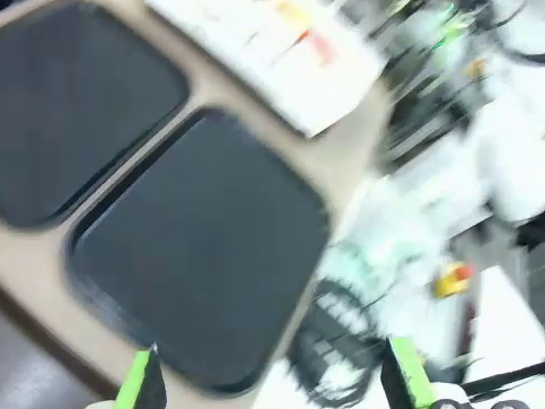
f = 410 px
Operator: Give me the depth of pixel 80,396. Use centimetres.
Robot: Around 31.8 centimetres
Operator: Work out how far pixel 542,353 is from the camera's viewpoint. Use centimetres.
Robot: Around 112.1 centimetres
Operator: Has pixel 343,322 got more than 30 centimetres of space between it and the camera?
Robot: Yes
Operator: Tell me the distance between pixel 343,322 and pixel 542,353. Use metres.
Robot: Around 0.929 metres
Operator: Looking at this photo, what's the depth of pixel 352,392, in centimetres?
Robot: Around 67.7 centimetres
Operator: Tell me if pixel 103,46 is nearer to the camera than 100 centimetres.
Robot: Yes
